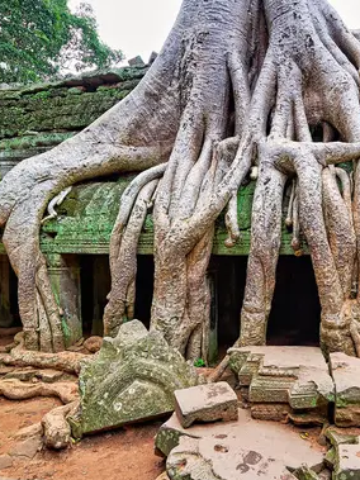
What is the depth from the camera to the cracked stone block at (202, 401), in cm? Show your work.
Opposite edges: (174, 409), (238, 399)
Physical size across the view: about 40.2 cm
Apparent size = sqrt((238 - 174)^2 + (409 - 399)^2) = 65 px
Focal length: about 380 px
Depth = focal length * physical size / apparent size = 380 * 40.2 / 65 = 235.0 cm
